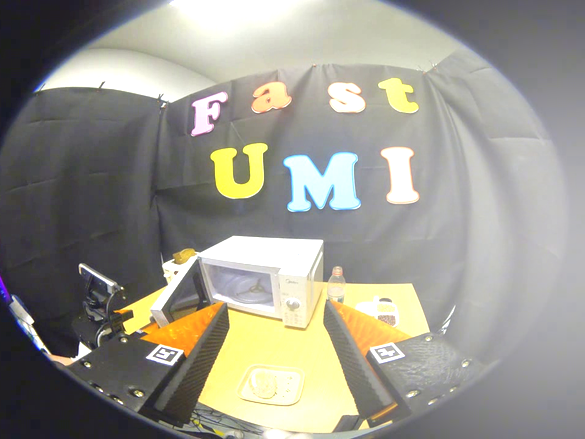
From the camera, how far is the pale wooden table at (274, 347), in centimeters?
45.1
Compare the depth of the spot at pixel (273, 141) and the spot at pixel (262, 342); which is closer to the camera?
spot at pixel (262, 342)
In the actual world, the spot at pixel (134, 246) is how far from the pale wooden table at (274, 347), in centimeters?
107.2
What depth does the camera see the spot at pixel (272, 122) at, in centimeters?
88.5
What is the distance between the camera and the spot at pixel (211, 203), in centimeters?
101.4
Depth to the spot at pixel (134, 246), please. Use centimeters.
91.7
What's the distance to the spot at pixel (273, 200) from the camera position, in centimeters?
95.4
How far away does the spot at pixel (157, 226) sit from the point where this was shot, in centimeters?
99.0
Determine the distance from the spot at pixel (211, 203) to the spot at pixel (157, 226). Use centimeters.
40.3
